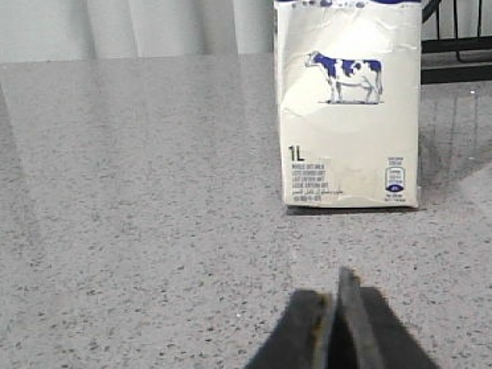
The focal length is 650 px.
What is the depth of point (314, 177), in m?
0.349
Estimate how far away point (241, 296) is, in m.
0.288
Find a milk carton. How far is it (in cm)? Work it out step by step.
Location: (348, 52)
Opposite edges: (275, 50), (419, 50)
Size in pixels = 419 − 275 = 144 px
True size ≈ 7.2 cm
Distance from the camera = focal length × true size / size in pixels = 650 × 7.2 / 144 = 32.5 cm
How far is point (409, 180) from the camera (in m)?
0.350
